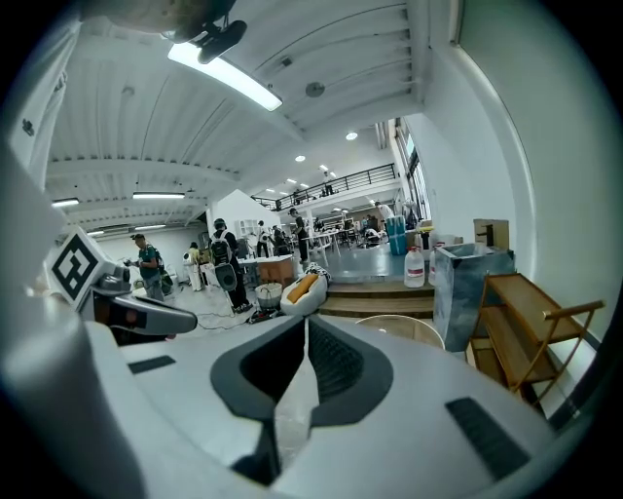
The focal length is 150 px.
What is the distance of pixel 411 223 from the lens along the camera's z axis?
468.7 centimetres

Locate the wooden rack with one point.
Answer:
(526, 323)

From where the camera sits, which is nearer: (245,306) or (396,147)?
(245,306)

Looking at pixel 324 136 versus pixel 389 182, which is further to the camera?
pixel 389 182

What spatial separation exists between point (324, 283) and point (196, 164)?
10.461 feet

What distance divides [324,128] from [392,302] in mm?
2753

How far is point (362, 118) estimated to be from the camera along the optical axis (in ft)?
5.714

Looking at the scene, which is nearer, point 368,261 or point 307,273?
point 307,273

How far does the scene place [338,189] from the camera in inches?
291.88

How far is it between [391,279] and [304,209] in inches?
255.14

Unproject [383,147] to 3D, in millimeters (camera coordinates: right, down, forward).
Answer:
(3708, -4793, 6327)

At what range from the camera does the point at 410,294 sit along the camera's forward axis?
160.0cm

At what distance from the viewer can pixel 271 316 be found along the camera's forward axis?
1768 mm

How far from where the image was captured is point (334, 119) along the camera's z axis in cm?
192.1

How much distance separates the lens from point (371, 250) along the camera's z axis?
4.122 m

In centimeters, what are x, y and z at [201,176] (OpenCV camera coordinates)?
(-225.8, -133.5, 249.4)

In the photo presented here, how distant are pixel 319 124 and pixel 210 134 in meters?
1.710

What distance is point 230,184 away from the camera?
10.999 ft
